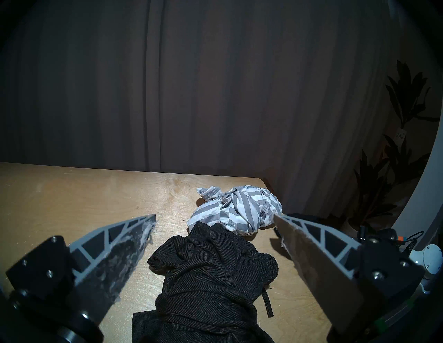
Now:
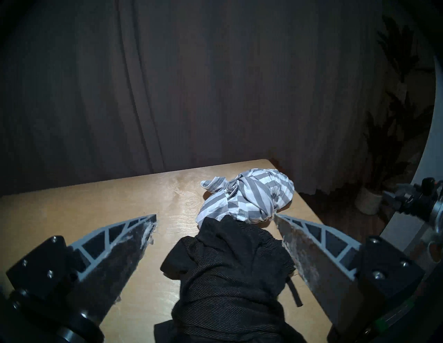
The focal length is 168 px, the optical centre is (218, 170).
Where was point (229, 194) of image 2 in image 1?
[222, 205]
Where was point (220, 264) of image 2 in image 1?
[208, 264]
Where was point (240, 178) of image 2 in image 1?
[234, 191]
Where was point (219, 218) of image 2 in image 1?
[210, 225]
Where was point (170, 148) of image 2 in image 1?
[170, 150]
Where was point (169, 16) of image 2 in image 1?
[196, 27]
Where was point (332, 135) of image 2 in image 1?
[325, 167]
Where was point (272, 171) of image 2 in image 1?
[264, 191]
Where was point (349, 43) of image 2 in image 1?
[358, 83]
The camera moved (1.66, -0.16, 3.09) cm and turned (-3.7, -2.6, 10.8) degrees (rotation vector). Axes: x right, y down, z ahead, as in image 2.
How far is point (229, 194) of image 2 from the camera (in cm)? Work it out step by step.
Same point in image 1: (222, 205)
Lens distortion: small
With the camera's turn undone = (222, 205) rotated by (3.7, 2.6, -10.8) degrees = (235, 192)
Parallax in x = 235 − 229 = 6 px, too small to triangulate
Estimated depth ≈ 36.4 cm
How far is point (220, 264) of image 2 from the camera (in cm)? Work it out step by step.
Same point in image 1: (208, 264)
Lens distortion: small
With the camera's turn undone = (208, 264) rotated by (3.7, 2.6, -10.8) degrees = (232, 250)
Parallax in y = 250 − 264 = -14 px
Pixels from centre = 250 − 170 = 80 px
Depth = (focal length × move down − pixels from centre × move ahead) ÷ parallax = (168 × (-0.16) − 80 × 3.09) ÷ (-14) = (-26.88 − 247.2) ÷ (-14) = -274.08 ÷ (-14) = 19.6 cm
